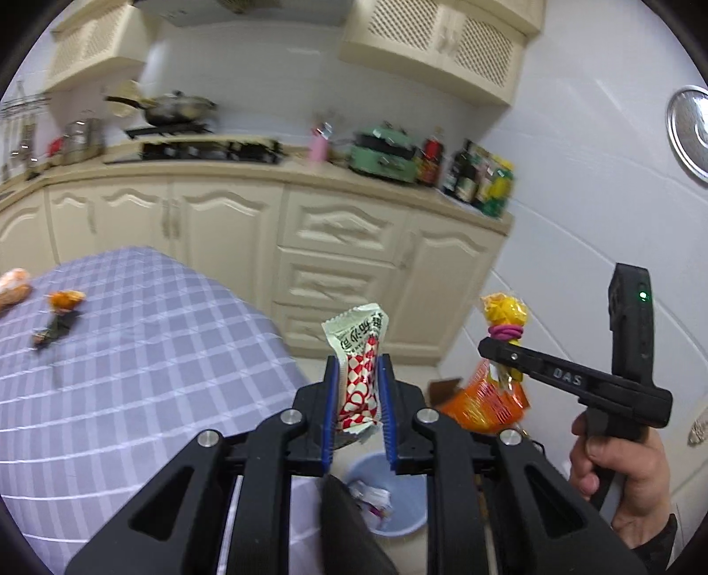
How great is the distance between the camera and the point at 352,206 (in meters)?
0.82

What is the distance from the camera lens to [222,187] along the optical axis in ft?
2.39

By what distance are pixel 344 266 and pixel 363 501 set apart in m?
0.79

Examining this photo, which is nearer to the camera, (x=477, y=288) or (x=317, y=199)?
(x=317, y=199)

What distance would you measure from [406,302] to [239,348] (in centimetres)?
86.2

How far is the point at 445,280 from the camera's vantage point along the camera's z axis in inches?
40.21

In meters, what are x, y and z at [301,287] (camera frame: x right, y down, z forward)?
(-0.196, -0.028, 0.971)

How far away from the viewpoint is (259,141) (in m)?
0.81

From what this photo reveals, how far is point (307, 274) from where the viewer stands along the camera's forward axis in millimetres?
942

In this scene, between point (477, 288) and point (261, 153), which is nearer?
point (261, 153)

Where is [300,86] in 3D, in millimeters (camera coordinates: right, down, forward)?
(-264, -992, 992)

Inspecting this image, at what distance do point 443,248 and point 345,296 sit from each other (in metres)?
0.40

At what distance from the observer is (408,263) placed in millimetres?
964

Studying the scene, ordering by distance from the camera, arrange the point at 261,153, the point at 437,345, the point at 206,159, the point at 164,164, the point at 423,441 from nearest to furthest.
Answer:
the point at 423,441 < the point at 164,164 < the point at 206,159 < the point at 261,153 < the point at 437,345

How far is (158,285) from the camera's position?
30.3cm

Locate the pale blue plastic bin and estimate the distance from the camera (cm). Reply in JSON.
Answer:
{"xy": [401, 500], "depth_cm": 66.1}

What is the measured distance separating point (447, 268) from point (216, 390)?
93.1 cm

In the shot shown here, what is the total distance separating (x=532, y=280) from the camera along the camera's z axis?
0.79 m

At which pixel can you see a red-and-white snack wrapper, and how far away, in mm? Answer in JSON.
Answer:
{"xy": [359, 354], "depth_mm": 118}
